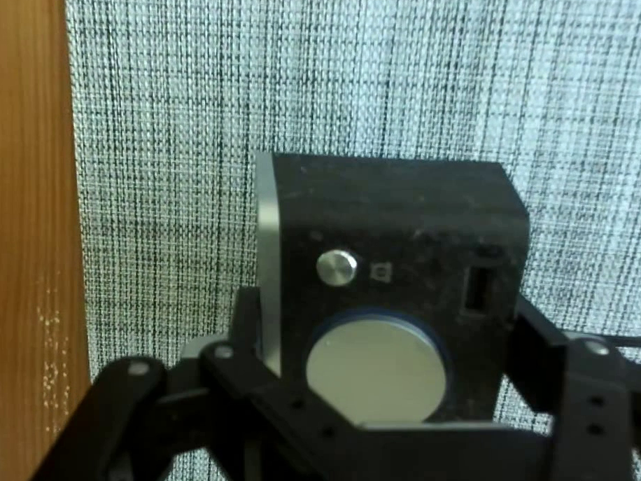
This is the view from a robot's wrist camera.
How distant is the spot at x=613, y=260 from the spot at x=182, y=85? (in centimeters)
19.8 centimetres.

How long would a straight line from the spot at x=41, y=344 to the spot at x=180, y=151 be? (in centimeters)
13.0 centimetres.

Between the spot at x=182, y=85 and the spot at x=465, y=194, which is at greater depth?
The spot at x=182, y=85.

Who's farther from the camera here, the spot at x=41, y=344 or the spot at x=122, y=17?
The spot at x=41, y=344.

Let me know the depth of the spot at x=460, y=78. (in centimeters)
21.0 centimetres.

